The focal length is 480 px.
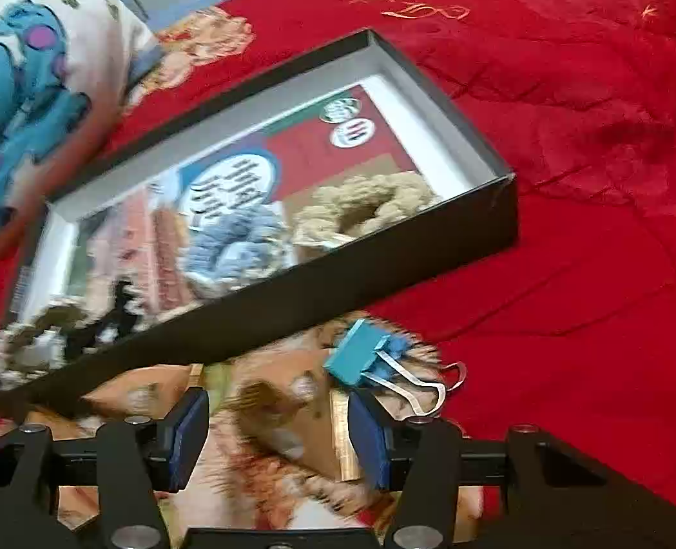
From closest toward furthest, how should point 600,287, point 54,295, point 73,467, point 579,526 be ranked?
point 579,526, point 73,467, point 600,287, point 54,295

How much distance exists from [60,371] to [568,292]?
253mm

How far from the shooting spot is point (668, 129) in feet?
0.74

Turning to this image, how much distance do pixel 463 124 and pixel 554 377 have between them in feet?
0.45

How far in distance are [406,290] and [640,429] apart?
0.408 ft

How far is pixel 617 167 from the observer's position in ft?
0.74

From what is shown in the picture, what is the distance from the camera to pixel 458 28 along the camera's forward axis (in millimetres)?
369

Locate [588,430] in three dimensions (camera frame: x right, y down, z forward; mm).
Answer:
(94, 56, 154)

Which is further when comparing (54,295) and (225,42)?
(225,42)

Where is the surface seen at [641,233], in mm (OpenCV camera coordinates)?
(148, -20, 198)

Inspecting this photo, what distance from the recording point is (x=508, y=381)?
17.9 centimetres

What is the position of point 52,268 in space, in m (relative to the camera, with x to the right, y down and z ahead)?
(-0.234, -0.006, 0.347)

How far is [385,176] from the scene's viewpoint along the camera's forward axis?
254 mm

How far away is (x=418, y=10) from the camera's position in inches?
16.42

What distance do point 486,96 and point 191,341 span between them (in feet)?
0.80

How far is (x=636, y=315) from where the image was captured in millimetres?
175

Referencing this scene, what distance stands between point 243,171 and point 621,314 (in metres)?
0.26

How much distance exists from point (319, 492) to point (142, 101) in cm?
52.9

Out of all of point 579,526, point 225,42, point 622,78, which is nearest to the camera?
point 579,526

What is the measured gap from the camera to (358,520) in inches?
6.74

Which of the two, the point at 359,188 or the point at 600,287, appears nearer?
the point at 600,287

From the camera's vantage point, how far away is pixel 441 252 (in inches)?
8.52

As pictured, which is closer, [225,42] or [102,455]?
[102,455]
